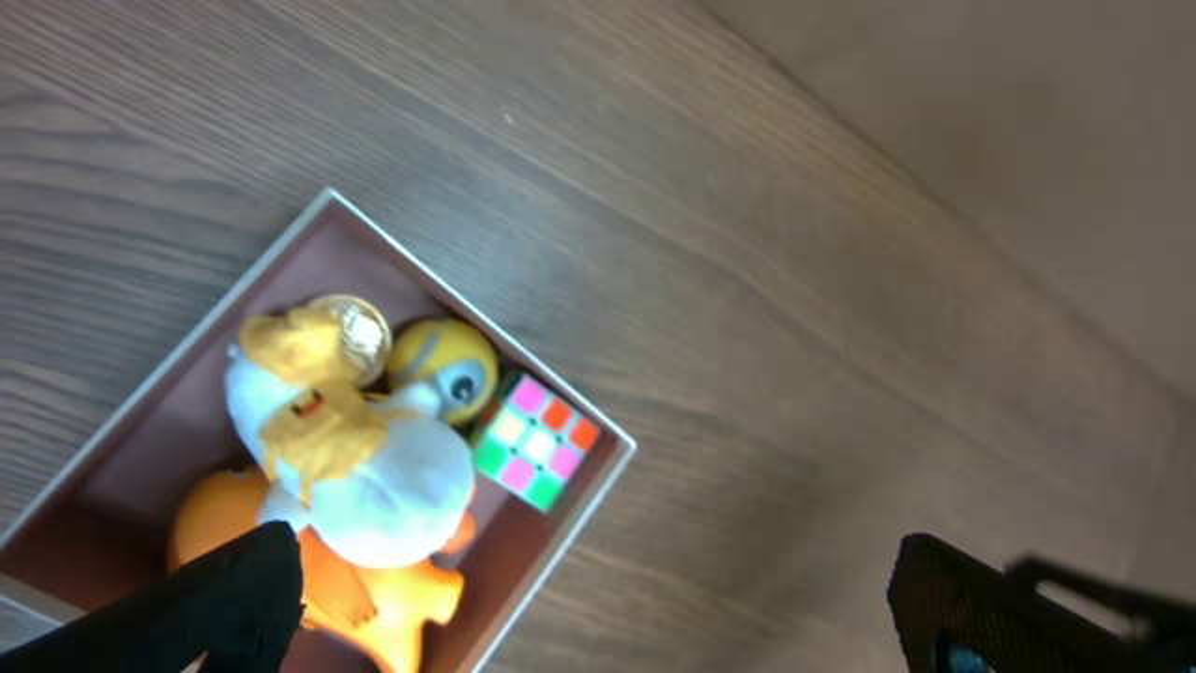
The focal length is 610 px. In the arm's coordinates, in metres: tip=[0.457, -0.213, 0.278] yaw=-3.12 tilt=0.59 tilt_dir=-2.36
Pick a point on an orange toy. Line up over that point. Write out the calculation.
Orange toy: at (370, 604)
Spot straight below the gripper: (394, 376)
Gap right in the picture ≈ -0.015 m
Gap up in the picture ≈ -0.107 m
Picture right, in the arm's axes = (cos(yaw), sin(yaw)) = (cos(-3.12), sin(-3.12)) = (-1.000, -0.022)
Picture up, in the arm's axes = (-sin(yaw), cos(yaw)) = (0.022, -1.000)
Move = gap right · picture right + gap up · picture up = -0.015 · (-1.000, -0.022) + (-0.107) · (0.022, -1.000) = (0.013, 0.107) m
New position = tip + move = (0.457, -0.213) + (0.013, 0.107) = (0.470, -0.106) m
Distance to move = √(0.013² + 0.107²) = 0.108 m
Lined up to begin with (within 0.02 m)? 0.108 ≥ 0.02, so no
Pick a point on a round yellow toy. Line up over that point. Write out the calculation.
Round yellow toy: at (441, 356)
Spot straight below the gripper: (394, 376)
Gap right in the picture ≈ 0.022 m
Gap up in the picture ≈ 0.012 m
Picture right, in the arm's axes = (cos(yaw), sin(yaw)) = (cos(-3.12), sin(-3.12)) = (-1.000, -0.022)
Picture up, in the arm's axes = (-sin(yaw), cos(yaw)) = (0.022, -1.000)
Move = gap right · picture right + gap up · picture up = 0.022 · (-1.000, -0.022) + 0.012 · (0.022, -1.000) = (-0.022, -0.012) m
New position = tip + move = (0.457, -0.213) + (-0.022, -0.012) = (0.435, -0.225) m
Distance to move = √((-0.022)² + (-0.012)²) = 0.025 m
Lined up to begin with (within 0.02 m)? 0.025 ≥ 0.02, so no
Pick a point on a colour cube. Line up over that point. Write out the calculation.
Colour cube: at (533, 438)
Spot straight below the gripper: (394, 376)
Gap right in the picture ≈ 0.069 m
Gap up in the picture ≈ -0.035 m
Picture right, in the arm's axes = (cos(yaw), sin(yaw)) = (cos(-3.12), sin(-3.12)) = (-1.000, -0.022)
Picture up, in the arm's axes = (-sin(yaw), cos(yaw)) = (0.022, -1.000)
Move = gap right · picture right + gap up · picture up = 0.069 · (-1.000, -0.022) + (-0.035) · (0.022, -1.000) = (-0.070, 0.033) m
New position = tip + move = (0.457, -0.213) + (-0.070, 0.033) = (0.387, -0.180) m
Distance to move = √((-0.070)² + 0.033²) = 0.077 m
Lined up to begin with (within 0.02 m)? 0.077 ≥ 0.02, so no
